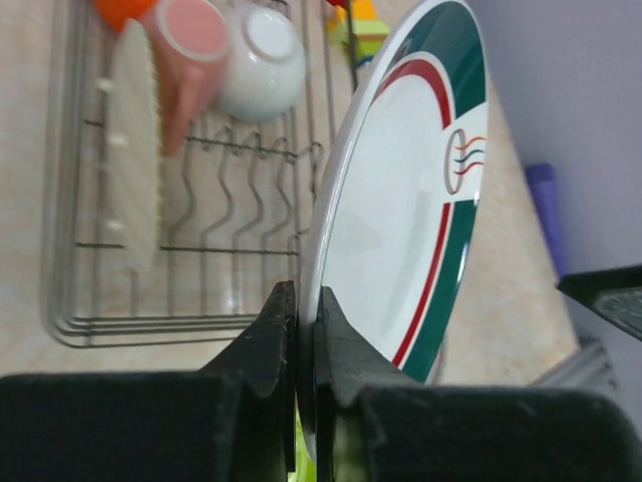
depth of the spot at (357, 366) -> Approximately 0.080 meters.
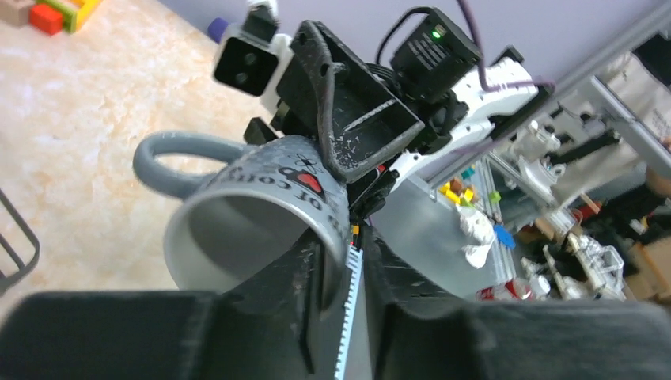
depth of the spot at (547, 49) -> Approximately 0.640 meters.
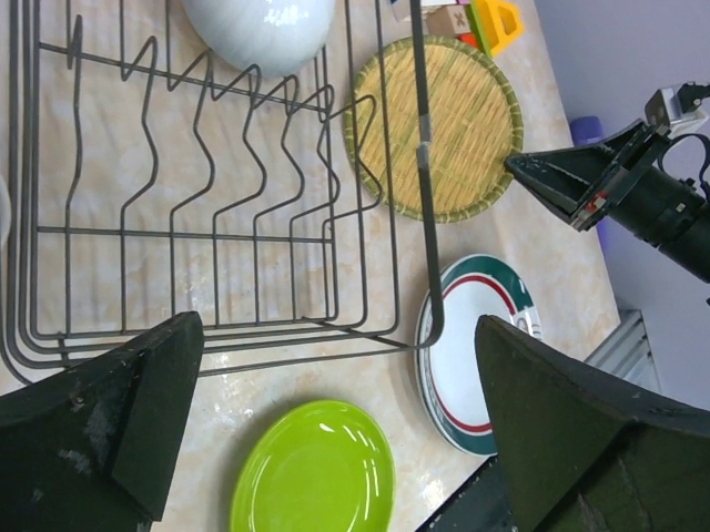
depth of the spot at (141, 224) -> Approximately 0.316 meters.
